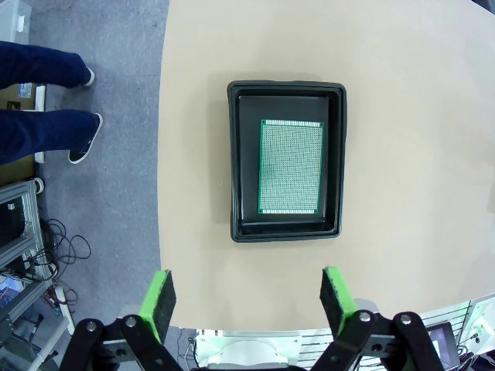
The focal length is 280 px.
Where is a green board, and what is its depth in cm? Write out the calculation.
Location: (291, 146)
Edges: (289, 213), (292, 121)
Apparent size = sqrt((292 - 289)**2 + (213 - 121)**2) = 92 px
Actual size ~ 11.9 cm
Depth = focal length * actual size / apparent size = 280 * 11.9 / 92 = 36.2 cm
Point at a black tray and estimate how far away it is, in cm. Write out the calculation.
Location: (255, 100)
Edges: (286, 82), (290, 239)
Apparent size = sqrt((290 - 286)**2 + (239 - 82)**2) = 157 px
Actual size ~ 18.9 cm
Depth = focal length * actual size / apparent size = 280 * 18.9 / 157 = 33.7 cm
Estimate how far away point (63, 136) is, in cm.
84.5
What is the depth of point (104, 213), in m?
1.252
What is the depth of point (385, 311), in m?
0.410
